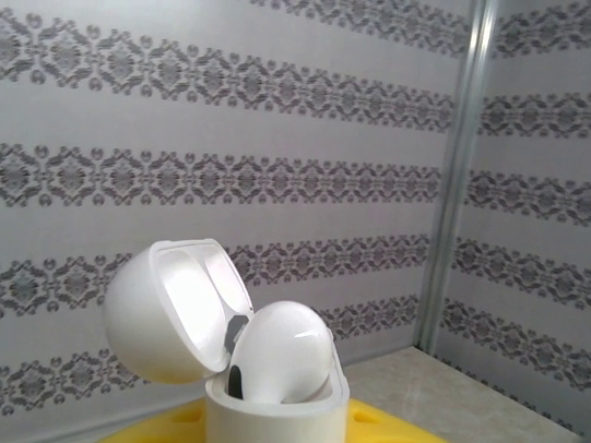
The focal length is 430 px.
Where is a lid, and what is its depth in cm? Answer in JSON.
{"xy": [163, 337], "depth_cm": 5.8}
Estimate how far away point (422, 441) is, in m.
0.069
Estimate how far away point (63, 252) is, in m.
0.530
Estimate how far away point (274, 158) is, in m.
0.652
